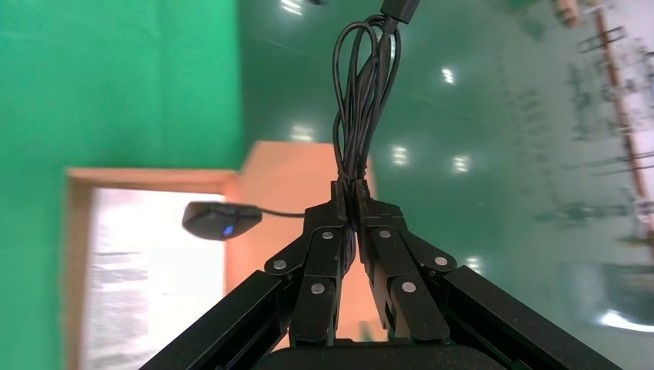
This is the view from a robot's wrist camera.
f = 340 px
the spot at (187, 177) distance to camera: 41.8 cm
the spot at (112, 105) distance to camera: 40.8 cm
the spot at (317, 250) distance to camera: 10.7 cm
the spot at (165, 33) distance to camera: 46.7 cm
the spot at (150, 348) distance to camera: 38.5 cm
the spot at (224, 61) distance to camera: 52.0 cm
